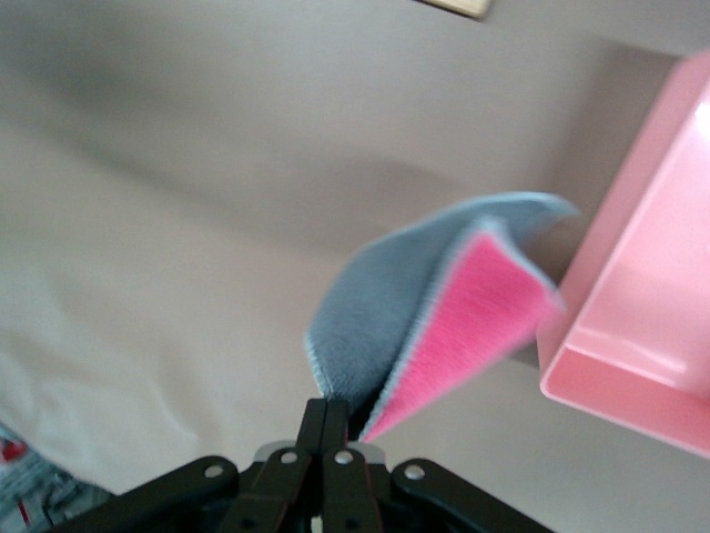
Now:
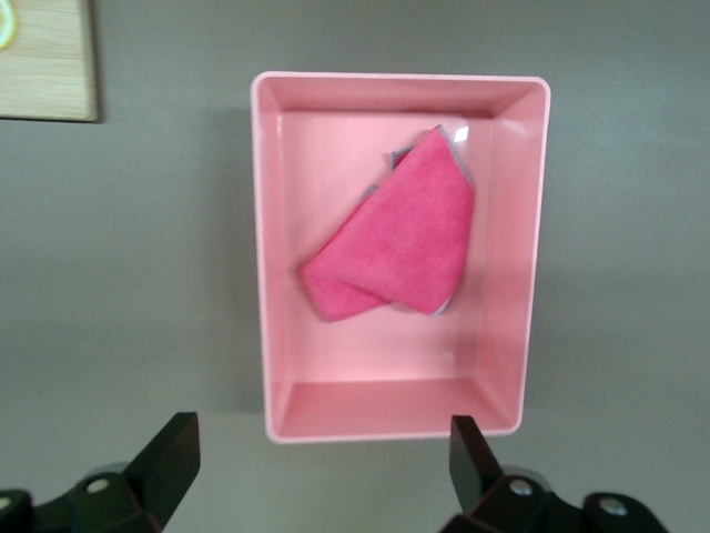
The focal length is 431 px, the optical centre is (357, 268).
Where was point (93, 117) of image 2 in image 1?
[482, 13]
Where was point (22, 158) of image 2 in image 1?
[389, 38]
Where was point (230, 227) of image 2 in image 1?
[556, 170]
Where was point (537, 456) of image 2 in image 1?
out of view
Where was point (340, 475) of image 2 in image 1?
[536, 433]
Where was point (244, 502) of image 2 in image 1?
[438, 419]
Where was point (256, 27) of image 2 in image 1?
out of view
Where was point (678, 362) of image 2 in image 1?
out of view
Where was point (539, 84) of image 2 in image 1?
out of view
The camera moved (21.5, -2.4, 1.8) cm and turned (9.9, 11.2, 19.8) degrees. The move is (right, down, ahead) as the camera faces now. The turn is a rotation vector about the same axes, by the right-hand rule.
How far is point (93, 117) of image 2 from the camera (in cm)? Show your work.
Match in image 1: (482, 13)
Lens distortion: small
Corrected for the turn = (482, 13) rotated by (-9.9, -11.2, -19.8) degrees = (318, 97)
Shift in x = 318 - 93 = 225 px
Pixels from centre = 318 - 357 = -39 px
Depth = (focal length · move right - pixels from centre · move ahead) / shift = (431 · 21.5 - (-39) · 1.8) / 225 = (9266.5 - (-70.2)) / 225 = 9336.7 / 225 = 41.5 cm
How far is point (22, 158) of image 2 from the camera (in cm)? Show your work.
Match in image 1: (389, 38)
Lens distortion: small
Corrected for the turn = (389, 38) rotated by (-9.9, -11.2, -19.8) degrees = (243, 138)
Shift in x = 243 - 22 = 221 px
Pixels from centre = 243 - 357 = -114 px
Depth = (focal length · move right - pixels from centre · move ahead) / shift = (431 · 21.5 - (-114) · 1.8) / 221 = (9266.5 - (-205.2)) / 221 = 9471.7 / 221 = 42.9 cm
